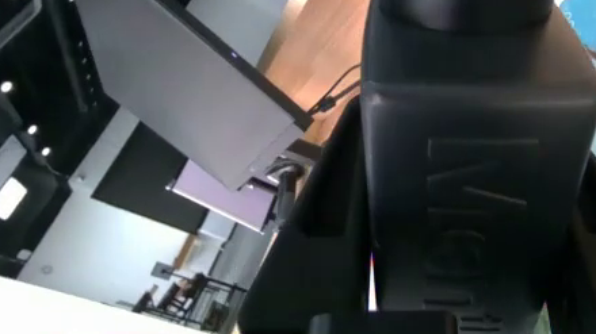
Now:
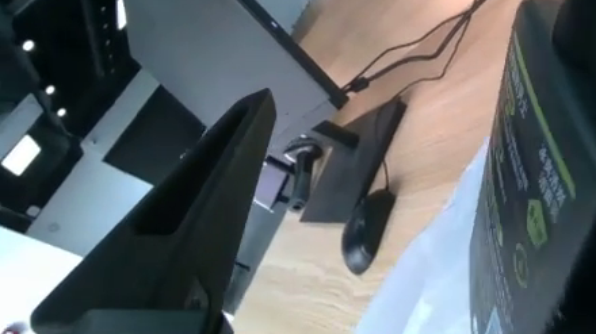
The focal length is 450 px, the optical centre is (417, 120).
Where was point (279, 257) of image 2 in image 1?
hidden
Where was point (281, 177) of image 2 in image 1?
[269, 199]
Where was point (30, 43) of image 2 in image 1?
[8, 85]
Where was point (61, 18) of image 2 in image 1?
[38, 57]
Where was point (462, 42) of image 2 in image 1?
hidden
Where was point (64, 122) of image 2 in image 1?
[49, 161]
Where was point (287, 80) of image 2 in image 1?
[253, 108]
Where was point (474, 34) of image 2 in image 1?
hidden
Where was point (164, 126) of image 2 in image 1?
[148, 159]
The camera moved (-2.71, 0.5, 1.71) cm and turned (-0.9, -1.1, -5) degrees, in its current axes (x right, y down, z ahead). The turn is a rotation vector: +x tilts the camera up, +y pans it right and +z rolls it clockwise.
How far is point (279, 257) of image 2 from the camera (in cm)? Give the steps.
In image 1: hidden, so can't triangulate
Depth by eye ≈ 69.6 cm
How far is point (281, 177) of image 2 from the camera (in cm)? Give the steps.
In image 1: (269, 199)
Lens distortion: small
Without the rotation = (269, 199) rotated by (0.9, 1.1, 5) degrees = (273, 179)
Shift in x = 273 - 281 = -8 px, too small to triangulate
Depth by eye ≈ 114.6 cm
